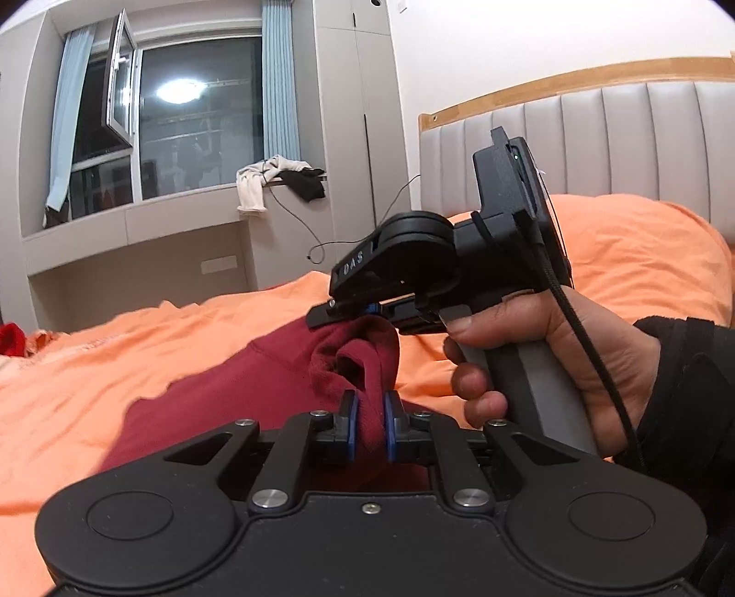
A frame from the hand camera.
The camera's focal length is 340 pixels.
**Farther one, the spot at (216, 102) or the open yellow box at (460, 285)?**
No open yellow box in view

**Calculate the distance from the spot at (481, 302) to the spot at (220, 235). I need it in cm.**
Roughly 216.3 cm

**Could you check which is nearer to the camera, the spot at (183, 103) or the spot at (471, 100)?**
The spot at (471, 100)

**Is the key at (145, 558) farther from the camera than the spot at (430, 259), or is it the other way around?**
No key visible

**At which pixel can you see the padded grey headboard, and how far away, in cm?**
(620, 152), 67.3 cm

